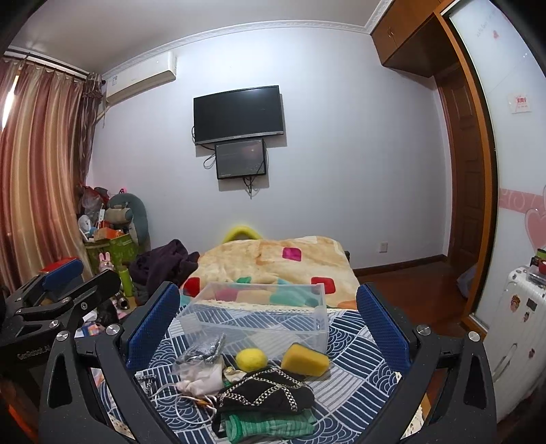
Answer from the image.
<question>the camera and the plastic bag located at (201, 351) more than 100 mm apart?</question>
<answer>Yes</answer>
<question>the camera and the spot at pixel (251, 379) more than 440 mm apart?</question>
<answer>No</answer>
<question>the camera and the pale cloth pouch located at (201, 380) more than 100 mm apart?</question>
<answer>Yes</answer>
<question>the camera and the yellow ball located at (250, 359) more than 500 mm apart?</question>
<answer>No</answer>
<question>the camera and the yellow sponge located at (305, 358) more than 200 mm apart?</question>
<answer>Yes</answer>
<question>the camera and the spot at pixel (240, 180) more than 790 mm apart?</question>
<answer>Yes</answer>
<question>What is the distance between the camera and the spot at pixel (396, 171)? Give it in mm.</question>
<answer>Roughly 1593 mm</answer>
<question>Next: the spot at pixel (178, 242) or the spot at pixel (229, 64), which is closer to the camera?</question>
<answer>The spot at pixel (178, 242)</answer>
